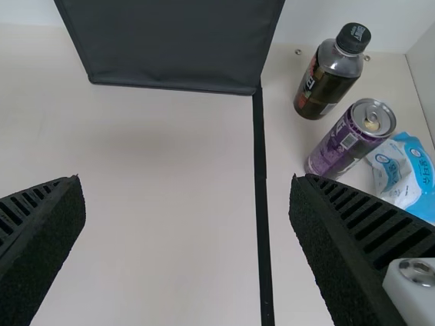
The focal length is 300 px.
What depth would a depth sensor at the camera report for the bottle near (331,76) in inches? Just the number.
17.1
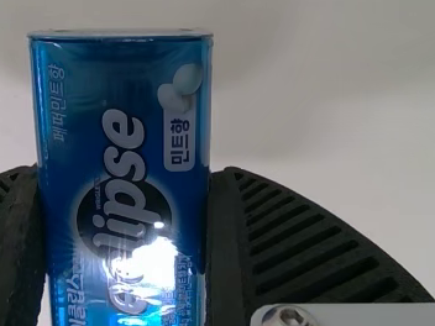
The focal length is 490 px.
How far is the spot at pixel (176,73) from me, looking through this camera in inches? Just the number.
3.8
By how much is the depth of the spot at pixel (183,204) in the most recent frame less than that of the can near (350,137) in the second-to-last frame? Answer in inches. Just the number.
10.2
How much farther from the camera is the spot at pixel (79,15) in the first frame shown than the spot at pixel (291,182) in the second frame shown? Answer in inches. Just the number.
8.8
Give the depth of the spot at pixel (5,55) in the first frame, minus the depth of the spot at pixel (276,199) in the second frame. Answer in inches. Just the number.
16.9
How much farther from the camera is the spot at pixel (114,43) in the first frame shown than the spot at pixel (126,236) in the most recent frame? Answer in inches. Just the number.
13.8
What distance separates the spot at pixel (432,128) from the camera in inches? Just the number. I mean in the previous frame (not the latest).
21.6
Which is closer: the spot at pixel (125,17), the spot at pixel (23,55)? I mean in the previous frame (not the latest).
spot at pixel (125,17)
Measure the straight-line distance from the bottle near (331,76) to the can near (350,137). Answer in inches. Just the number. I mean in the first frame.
4.6
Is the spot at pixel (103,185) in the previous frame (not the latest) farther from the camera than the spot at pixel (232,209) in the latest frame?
Yes
